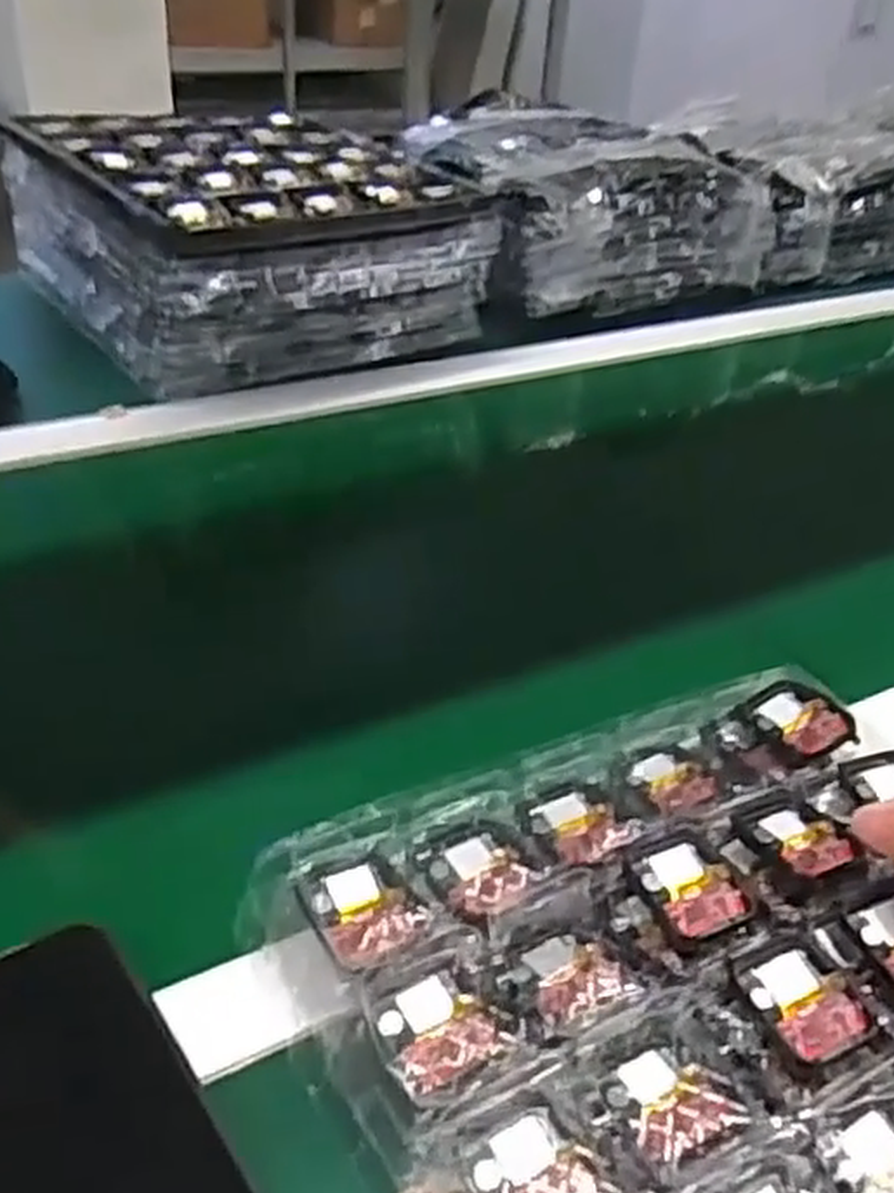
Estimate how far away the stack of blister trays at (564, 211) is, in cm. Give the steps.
Opposite edges: (402, 138), (771, 245)
Physical size ≈ 34.9 cm
Size in pixels = √((771 - 402)² + (245 - 138)²) = 384 px
Focal length ≈ 1120 px
Distance from the camera = focal length · physical size / size in pixels = 1120 · 34.9 / 384 = 101.8 cm
